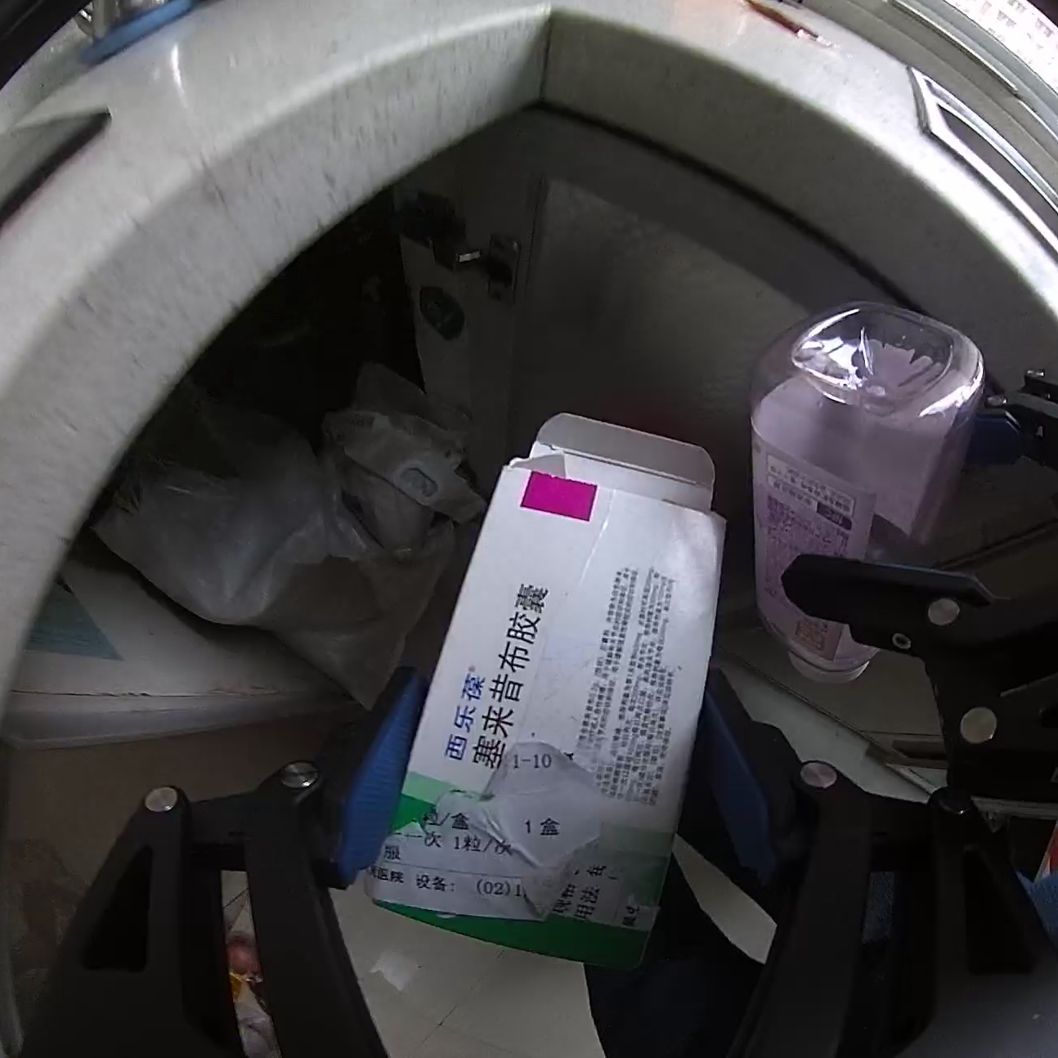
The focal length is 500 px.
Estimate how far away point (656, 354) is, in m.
0.284
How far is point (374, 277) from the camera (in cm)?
38.4
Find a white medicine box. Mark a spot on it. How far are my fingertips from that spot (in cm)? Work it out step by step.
Where the fingertips would meet: pixel (551, 675), depth ≈ 13.1 cm
White medicine box: pixel (572, 683), depth ≈ 9.3 cm
Forward = object depth − fingertip depth = 9.3 − 13.1 = -3.8 cm
Right of the fingertips ≈ 0.4 cm
Down from the fingertips ≈ -0.8 cm
Straight-line distance = √(forward² + right² + down²) = √((-3.8)² + 0.4² + (-0.8)²) = 3.9 cm
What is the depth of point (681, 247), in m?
0.197
